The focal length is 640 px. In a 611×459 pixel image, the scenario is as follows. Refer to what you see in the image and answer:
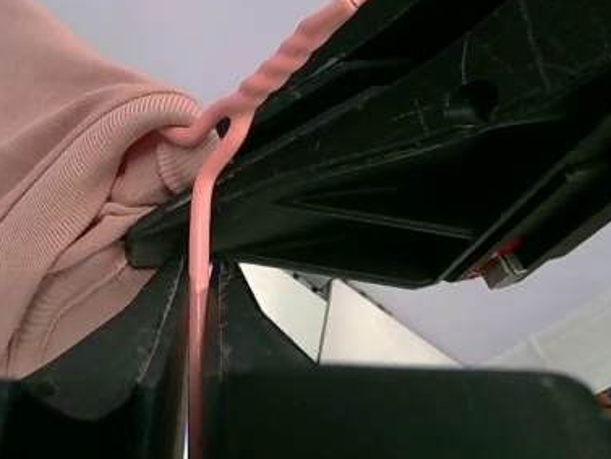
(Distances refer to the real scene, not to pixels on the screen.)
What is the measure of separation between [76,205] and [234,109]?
0.046 m

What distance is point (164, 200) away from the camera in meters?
0.150

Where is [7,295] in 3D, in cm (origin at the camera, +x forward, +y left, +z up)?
(15.3, 7.5, -1.7)

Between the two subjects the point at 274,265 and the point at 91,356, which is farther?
the point at 274,265

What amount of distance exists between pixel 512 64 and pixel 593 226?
56mm

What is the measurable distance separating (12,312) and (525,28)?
5.19 inches

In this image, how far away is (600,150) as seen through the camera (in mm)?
134

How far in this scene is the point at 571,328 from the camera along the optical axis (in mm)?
486

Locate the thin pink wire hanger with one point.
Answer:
[196,221]

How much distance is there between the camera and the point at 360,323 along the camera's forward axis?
78.9 cm

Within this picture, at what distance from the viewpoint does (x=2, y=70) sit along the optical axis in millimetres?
195

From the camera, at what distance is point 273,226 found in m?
0.143

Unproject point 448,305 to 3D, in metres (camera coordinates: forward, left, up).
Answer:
(0.837, -0.178, -0.095)

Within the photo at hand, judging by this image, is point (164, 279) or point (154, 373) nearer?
point (154, 373)

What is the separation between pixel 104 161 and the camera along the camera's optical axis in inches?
5.74

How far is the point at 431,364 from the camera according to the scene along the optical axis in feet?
2.735

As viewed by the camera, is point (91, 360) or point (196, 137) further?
point (196, 137)
